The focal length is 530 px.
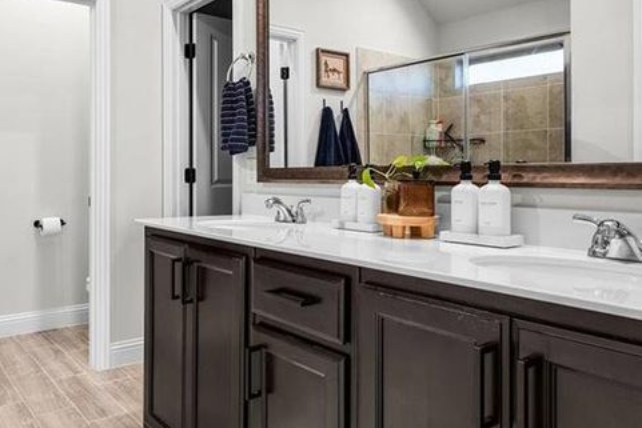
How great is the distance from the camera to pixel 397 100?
1845 millimetres

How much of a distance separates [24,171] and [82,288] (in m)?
0.94

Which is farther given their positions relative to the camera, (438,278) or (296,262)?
(296,262)

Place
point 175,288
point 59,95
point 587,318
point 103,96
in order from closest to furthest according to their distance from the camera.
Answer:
point 587,318 < point 175,288 < point 103,96 < point 59,95

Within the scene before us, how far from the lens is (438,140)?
175 cm

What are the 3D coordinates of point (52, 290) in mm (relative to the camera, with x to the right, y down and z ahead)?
(-1868, 536, 3431)

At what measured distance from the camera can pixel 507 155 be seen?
5.23ft

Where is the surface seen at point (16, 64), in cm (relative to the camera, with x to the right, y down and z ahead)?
(-203, -99, 312)

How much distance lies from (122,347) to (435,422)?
89.9 inches

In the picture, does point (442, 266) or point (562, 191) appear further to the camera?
point (562, 191)

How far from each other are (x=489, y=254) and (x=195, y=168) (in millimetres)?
2006

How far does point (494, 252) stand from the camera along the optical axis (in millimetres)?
1444

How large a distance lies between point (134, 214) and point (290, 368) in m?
1.84

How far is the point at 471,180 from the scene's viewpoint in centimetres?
167

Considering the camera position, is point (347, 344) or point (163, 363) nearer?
point (347, 344)

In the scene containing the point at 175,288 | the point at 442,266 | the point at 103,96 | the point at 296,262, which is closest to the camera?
the point at 442,266

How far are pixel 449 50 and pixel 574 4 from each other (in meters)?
0.36

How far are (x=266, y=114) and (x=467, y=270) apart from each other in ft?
4.66

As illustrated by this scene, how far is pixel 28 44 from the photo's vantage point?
317 centimetres

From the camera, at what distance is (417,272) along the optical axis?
3.66 feet

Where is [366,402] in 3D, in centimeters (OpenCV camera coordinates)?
(8, 41, 124)

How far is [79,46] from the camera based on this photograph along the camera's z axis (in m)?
3.42

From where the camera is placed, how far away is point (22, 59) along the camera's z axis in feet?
10.3
